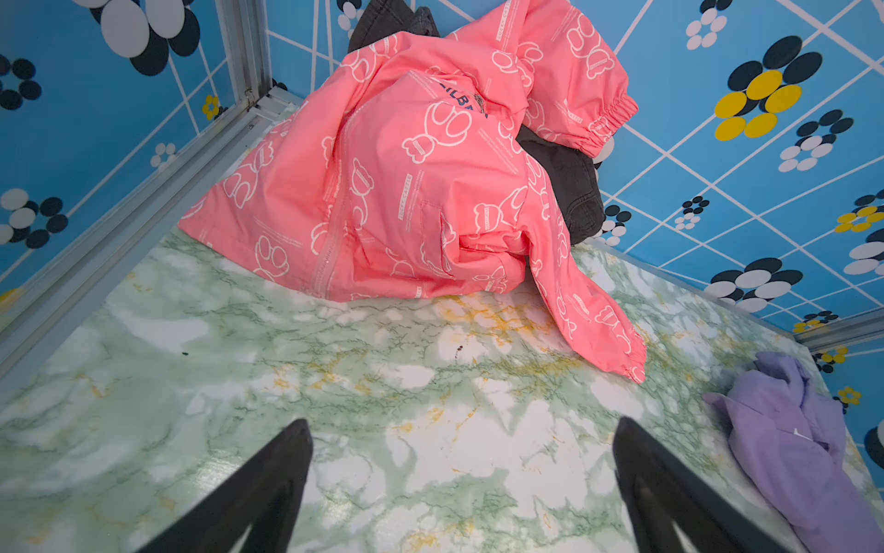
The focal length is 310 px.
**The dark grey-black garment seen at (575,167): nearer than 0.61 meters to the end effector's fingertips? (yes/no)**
Yes

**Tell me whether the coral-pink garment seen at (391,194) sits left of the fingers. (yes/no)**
Yes

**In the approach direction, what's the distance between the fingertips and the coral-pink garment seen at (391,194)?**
21.7 centimeters

